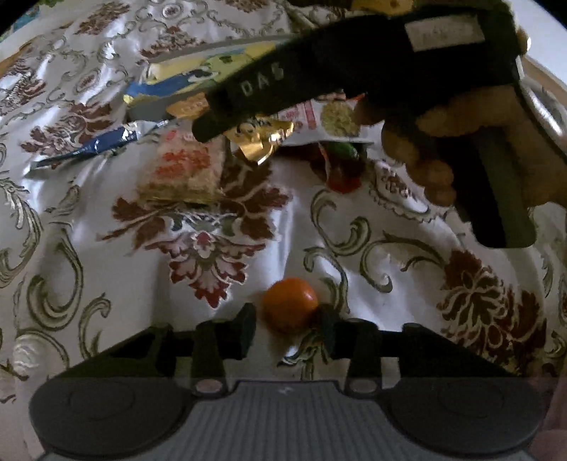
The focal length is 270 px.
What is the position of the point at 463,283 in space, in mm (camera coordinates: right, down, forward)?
(143, 30, 177)

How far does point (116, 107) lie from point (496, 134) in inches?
17.74

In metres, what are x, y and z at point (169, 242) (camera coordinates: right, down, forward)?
(-0.082, -0.003, 0.172)

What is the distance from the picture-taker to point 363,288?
0.179 metres

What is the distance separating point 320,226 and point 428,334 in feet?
0.488

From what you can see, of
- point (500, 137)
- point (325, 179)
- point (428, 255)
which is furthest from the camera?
point (325, 179)

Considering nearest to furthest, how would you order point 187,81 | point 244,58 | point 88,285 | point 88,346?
point 88,346, point 88,285, point 187,81, point 244,58

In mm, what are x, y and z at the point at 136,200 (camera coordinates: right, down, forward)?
(-134, -41, 205)

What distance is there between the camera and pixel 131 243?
0.552 feet

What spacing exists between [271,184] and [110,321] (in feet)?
0.558

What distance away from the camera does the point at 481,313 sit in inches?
6.53

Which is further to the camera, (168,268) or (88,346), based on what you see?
(168,268)

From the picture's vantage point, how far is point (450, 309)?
0.174 meters

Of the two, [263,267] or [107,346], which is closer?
[107,346]

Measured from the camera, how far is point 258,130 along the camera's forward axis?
17.0 centimetres

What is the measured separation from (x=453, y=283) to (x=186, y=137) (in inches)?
11.26

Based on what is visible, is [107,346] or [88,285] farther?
[88,285]

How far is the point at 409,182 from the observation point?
0.823 ft

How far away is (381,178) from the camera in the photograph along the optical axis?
228 mm

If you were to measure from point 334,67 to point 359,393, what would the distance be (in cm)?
10.5

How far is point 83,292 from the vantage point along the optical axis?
13.7 centimetres

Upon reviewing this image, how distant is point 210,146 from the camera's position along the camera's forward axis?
240mm

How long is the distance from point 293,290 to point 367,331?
0.198ft
